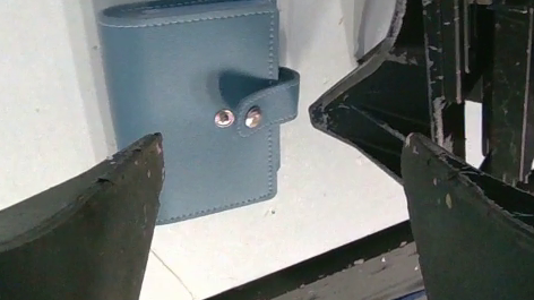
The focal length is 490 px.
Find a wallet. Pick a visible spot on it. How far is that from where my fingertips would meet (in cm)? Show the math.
Where the fingertips would meet: pixel (281, 147), depth ~ 14.9 cm
Wallet: pixel (200, 88), depth ~ 21.5 cm
Forward = object depth - fingertip depth = 21.5 - 14.9 = 6.6 cm
Right of the fingertips ~ -3.6 cm
Down from the fingertips ~ -1.7 cm
Straight-line distance = sqrt(forward**2 + right**2 + down**2) = sqrt(6.6**2 + (-3.6)**2 + (-1.7)**2) = 7.7 cm
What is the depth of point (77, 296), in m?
0.089
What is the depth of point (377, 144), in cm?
21.1
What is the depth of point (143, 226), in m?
0.128
